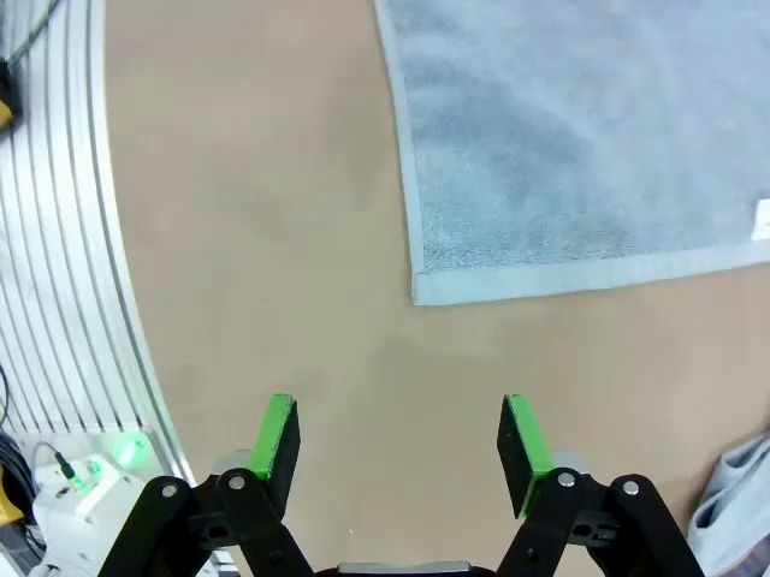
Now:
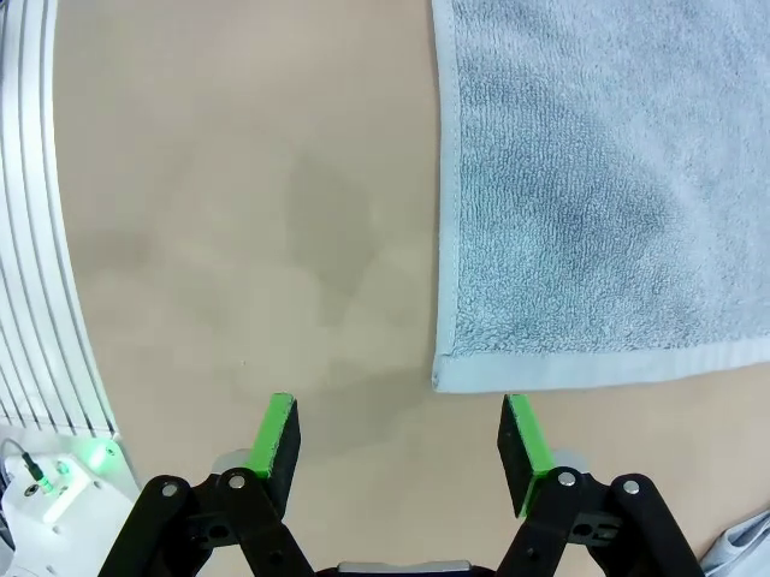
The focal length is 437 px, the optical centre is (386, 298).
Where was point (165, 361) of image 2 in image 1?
[201, 304]
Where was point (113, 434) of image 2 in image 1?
[142, 427]
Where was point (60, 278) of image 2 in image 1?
[94, 285]
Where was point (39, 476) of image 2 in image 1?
[71, 475]
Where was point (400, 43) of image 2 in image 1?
[360, 53]
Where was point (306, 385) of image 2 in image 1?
[314, 309]
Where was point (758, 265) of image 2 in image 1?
[675, 184]
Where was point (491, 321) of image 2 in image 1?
[450, 242]
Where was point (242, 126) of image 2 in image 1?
[257, 119]
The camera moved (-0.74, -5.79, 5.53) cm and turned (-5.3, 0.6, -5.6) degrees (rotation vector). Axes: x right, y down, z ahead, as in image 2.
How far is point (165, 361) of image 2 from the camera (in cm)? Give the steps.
Same point in image 1: (201, 304)
Lens distortion: too large to triangulate
Depth ≈ 18.2 cm
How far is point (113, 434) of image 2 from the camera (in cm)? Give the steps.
Same point in image 1: (142, 427)
Lens distortion: too large to triangulate
Depth ≈ 36.4 cm
